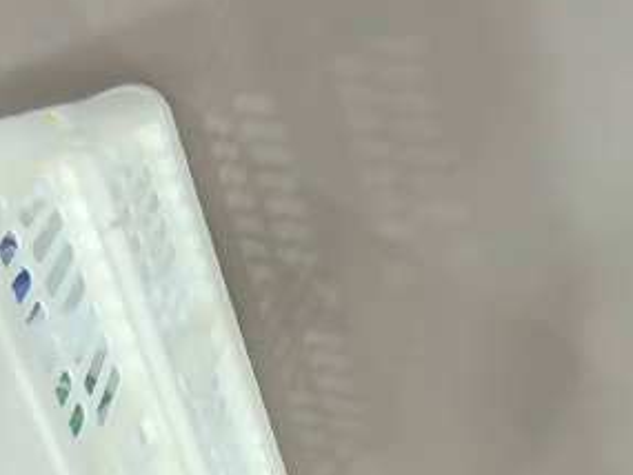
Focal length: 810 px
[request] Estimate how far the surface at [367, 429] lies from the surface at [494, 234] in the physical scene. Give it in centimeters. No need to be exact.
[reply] approx 11 centimeters
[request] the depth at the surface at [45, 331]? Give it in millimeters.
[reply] It's 217 millimeters away.
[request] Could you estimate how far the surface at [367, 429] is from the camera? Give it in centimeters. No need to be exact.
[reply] About 36 centimeters from the camera.
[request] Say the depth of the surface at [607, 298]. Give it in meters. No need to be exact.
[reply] Estimated at 0.33 meters.
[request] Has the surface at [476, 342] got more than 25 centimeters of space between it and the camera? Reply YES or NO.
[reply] YES
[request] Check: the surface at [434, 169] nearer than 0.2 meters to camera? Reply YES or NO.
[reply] NO
